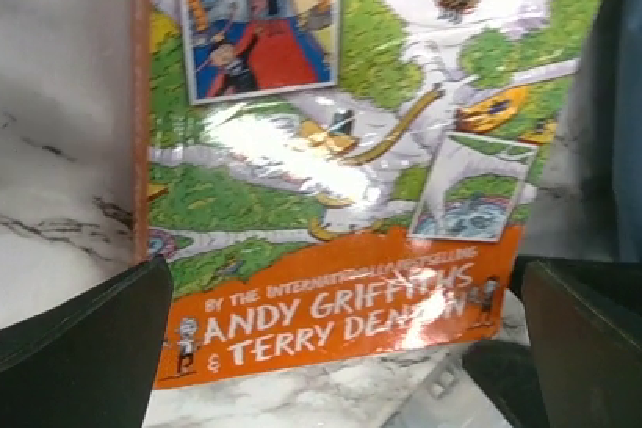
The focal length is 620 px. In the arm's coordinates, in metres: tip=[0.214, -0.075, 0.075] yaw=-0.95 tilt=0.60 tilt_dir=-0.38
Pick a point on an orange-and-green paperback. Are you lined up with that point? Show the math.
Orange-and-green paperback: pixel (337, 127)
Spot straight below the gripper: (286, 206)
Gap right in the image ≈ 0.016 m
Gap up in the image ≈ 0.022 m
Image right, in the arm's axes = (cos(yaw), sin(yaw)) = (cos(-0.95), sin(-0.95)) = (0.582, -0.813)
Image up, in the arm's axes = (-sin(yaw), cos(yaw)) = (0.813, 0.582)
Move = gap right × image right + gap up × image up = 0.016 × (0.582, -0.813) + 0.022 × (0.813, 0.582) = (0.027, 0.000) m
New position = tip + move = (0.214, -0.075) + (0.027, 0.000) = (0.241, -0.075) m
Length of the move = √(0.027² + 0.000²) = 0.027 m
Lined up (within 0.02 m)? 0.027 ≥ 0.02, so no
